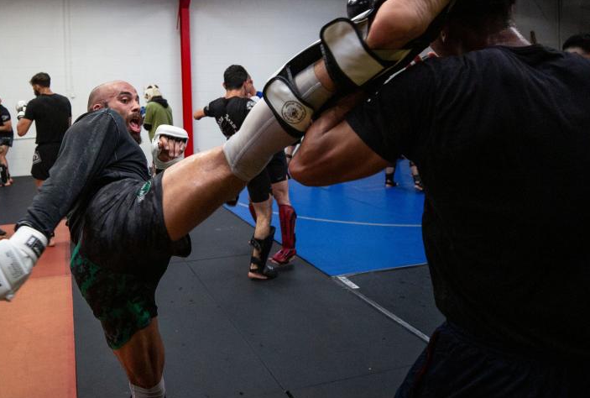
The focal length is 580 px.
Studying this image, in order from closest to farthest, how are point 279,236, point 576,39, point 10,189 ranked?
point 576,39
point 279,236
point 10,189

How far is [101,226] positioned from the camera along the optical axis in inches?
70.7

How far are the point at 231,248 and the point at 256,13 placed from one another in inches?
320

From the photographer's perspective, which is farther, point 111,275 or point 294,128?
point 111,275

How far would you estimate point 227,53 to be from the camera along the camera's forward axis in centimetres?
1257

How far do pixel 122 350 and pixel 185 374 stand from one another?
1237mm

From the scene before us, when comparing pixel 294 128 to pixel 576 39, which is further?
pixel 576 39

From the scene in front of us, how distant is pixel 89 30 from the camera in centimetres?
1174

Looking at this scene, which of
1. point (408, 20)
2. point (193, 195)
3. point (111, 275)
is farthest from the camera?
point (111, 275)

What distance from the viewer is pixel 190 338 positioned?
3.79 meters

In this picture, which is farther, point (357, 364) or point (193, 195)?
point (357, 364)

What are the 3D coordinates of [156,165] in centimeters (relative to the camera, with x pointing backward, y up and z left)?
(-266, 15, 63)

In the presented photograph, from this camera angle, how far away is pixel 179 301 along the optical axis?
448cm

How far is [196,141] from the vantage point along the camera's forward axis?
12630 millimetres

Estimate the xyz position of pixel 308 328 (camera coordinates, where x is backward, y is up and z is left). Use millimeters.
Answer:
(-3866, -863, -90)

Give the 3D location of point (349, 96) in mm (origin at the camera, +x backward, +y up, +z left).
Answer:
(-1236, 219, -117)

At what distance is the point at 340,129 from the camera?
119cm

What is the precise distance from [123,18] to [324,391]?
35.2 feet

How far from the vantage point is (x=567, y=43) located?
291 centimetres

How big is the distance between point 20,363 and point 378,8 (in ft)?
10.8

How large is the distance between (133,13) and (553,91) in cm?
1210

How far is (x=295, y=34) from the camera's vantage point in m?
13.0

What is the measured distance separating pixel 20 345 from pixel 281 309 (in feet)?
5.74
